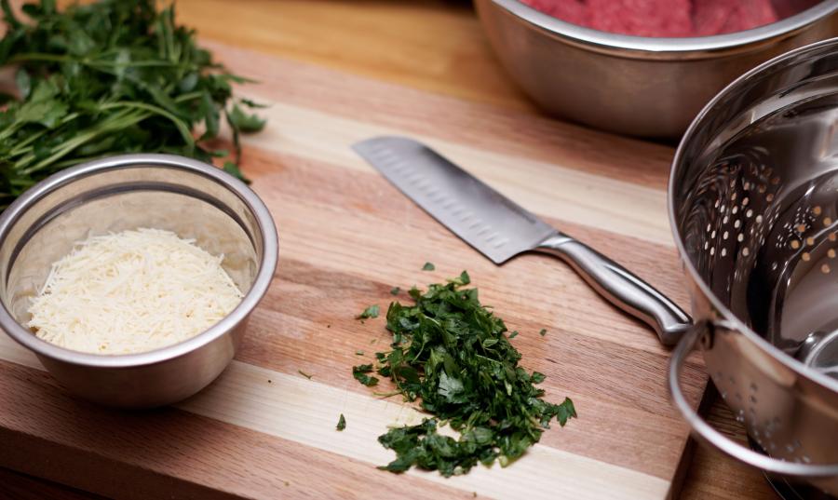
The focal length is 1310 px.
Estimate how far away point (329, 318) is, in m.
0.852
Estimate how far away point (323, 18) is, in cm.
110.7
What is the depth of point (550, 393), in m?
0.810
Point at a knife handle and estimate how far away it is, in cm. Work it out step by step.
Position in the image: (621, 287)
Edges: (548, 238), (684, 331)
Span in the image = √((684 − 548)² + (331 − 238)²) = 165 px
Actual span ≈ 10.6 cm
Depth = focal length × actual span / span in the image = 1310 × 10.6 / 165 = 84.2 cm
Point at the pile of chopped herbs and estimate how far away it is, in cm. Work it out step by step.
Position in the image: (459, 383)
Edges: (411, 290), (504, 465)
Span in the image = √((504 − 411)² + (465 − 290)²) = 198 px
Actual span ≈ 12.0 cm
Depth = focal length × actual span / span in the image = 1310 × 12.0 / 198 = 79.4 cm
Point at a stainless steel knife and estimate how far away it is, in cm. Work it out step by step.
Position in the image: (511, 229)
Edges: (358, 142), (687, 327)
Span in the image = √((687 − 358)² + (327 − 142)²) = 377 px
Actual span ≈ 26.0 cm
Depth = focal length × actual span / span in the image = 1310 × 26.0 / 377 = 90.3 cm
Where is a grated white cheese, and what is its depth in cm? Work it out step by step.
Position in the image: (132, 293)
Edges: (30, 308), (231, 280)
Span in the image = √((231 − 30)² + (308 − 280)²) = 203 px
Actual span ≈ 12.4 cm
Depth = focal length × actual span / span in the image = 1310 × 12.4 / 203 = 80.0 cm
